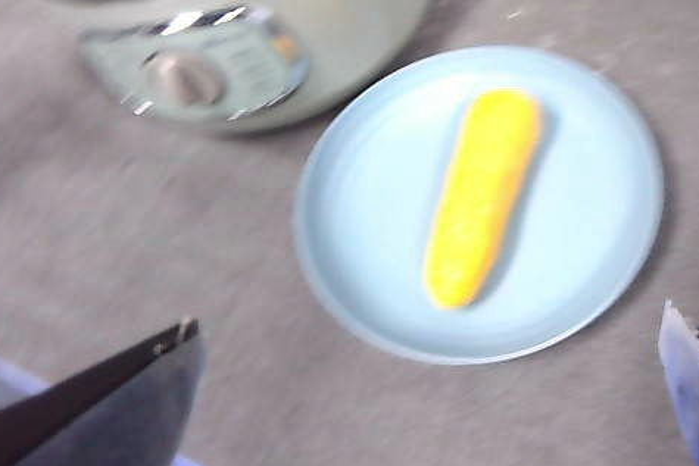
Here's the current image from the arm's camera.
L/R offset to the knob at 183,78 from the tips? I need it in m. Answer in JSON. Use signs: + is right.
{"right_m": -0.141}
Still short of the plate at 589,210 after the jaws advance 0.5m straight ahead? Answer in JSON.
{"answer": false}
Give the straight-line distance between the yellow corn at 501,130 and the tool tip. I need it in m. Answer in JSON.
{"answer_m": 0.236}
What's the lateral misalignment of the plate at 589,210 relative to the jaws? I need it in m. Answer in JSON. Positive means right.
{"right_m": 0.083}
